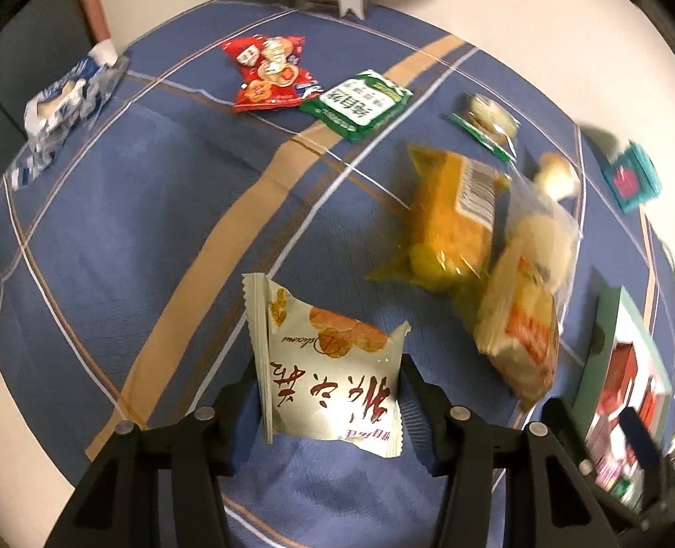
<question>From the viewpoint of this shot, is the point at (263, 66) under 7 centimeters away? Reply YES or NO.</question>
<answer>NO</answer>
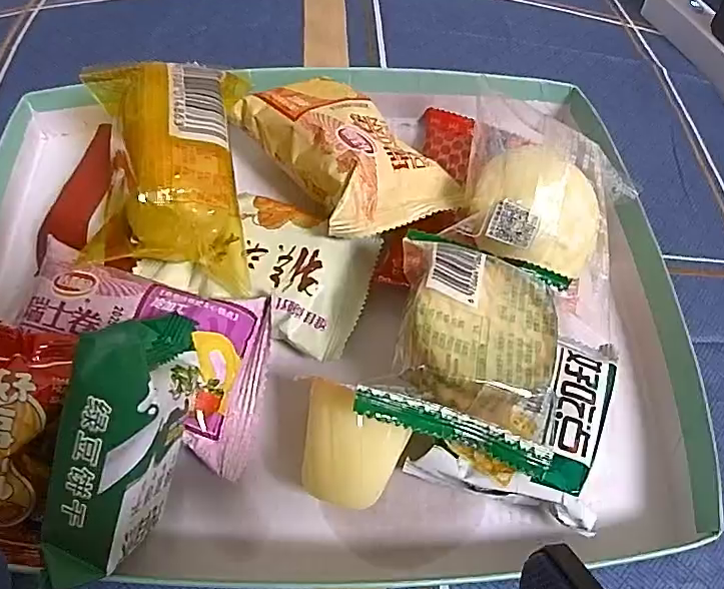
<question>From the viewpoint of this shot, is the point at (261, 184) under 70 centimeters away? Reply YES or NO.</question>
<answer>YES</answer>
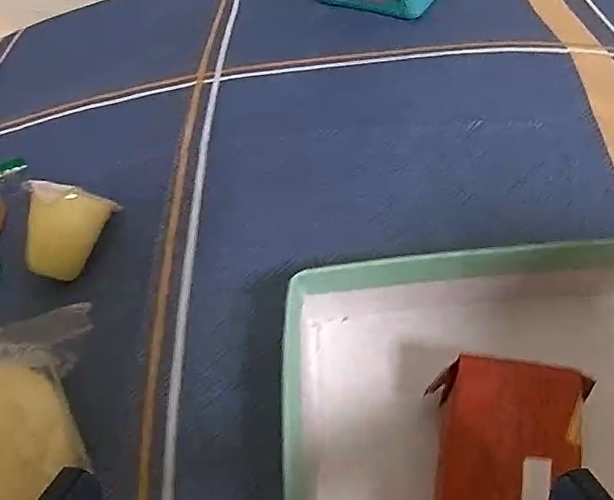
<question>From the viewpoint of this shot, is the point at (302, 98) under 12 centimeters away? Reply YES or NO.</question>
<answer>NO</answer>
